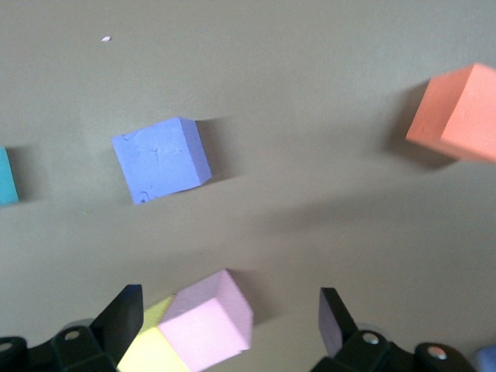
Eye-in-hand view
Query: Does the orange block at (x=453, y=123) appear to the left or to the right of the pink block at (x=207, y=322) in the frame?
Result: right
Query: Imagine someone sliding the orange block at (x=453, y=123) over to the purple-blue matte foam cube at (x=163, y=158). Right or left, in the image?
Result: left
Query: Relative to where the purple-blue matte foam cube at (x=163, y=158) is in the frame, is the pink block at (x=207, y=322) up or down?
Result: down
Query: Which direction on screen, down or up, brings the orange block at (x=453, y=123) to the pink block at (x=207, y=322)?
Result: down
